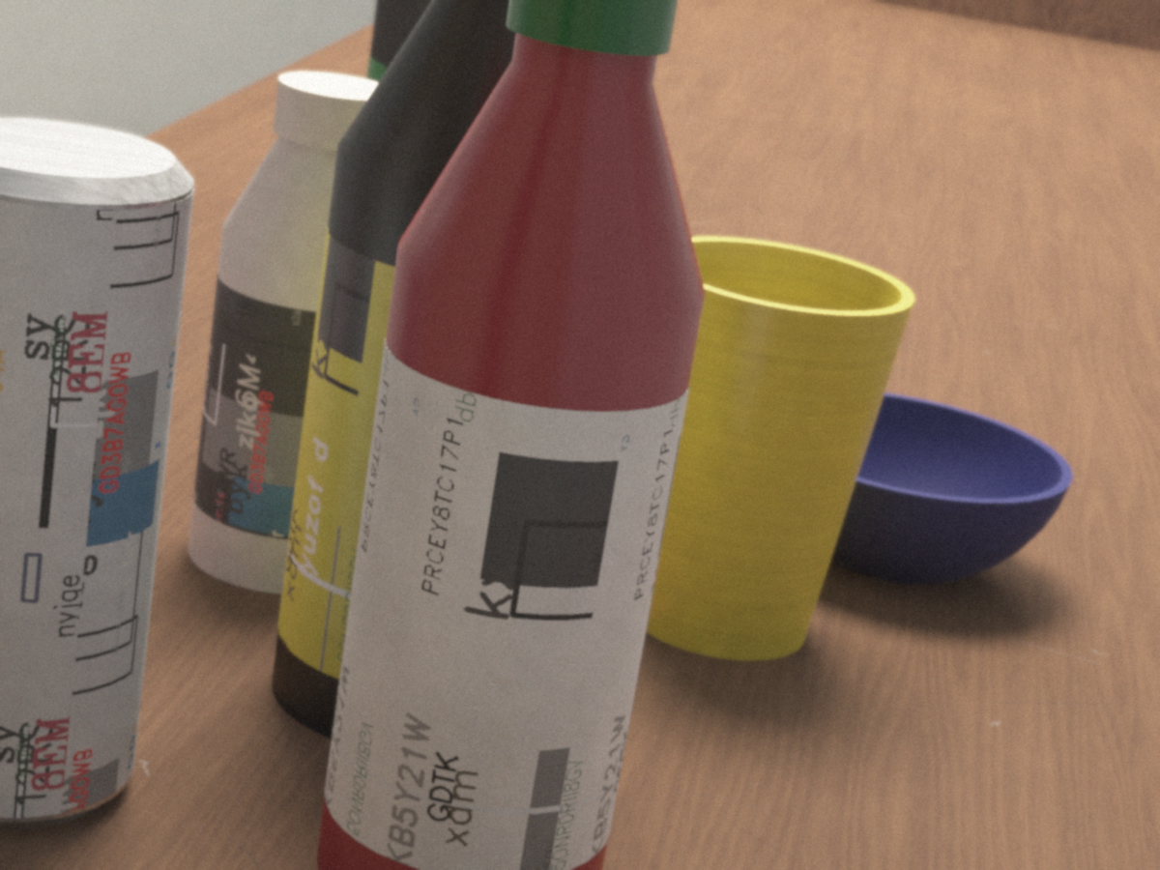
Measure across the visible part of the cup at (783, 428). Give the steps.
Real size ≈ 11.0 cm
Edge pixels: (756, 659), (805, 249)
Apparent size = √((805 − 756)² + (659 − 249)²) = 413 px
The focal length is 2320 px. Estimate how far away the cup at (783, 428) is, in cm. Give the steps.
Distance from the camera = focal length × real size / apparent size = 2320 × 11.0 / 413 = 61.8 cm
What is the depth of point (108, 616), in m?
0.452
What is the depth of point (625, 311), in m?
0.409
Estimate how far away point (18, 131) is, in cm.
44.6
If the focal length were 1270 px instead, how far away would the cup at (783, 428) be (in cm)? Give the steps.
Distance from the camera = focal length × real size / apparent size = 1270 × 11.0 / 413 = 33.8 cm
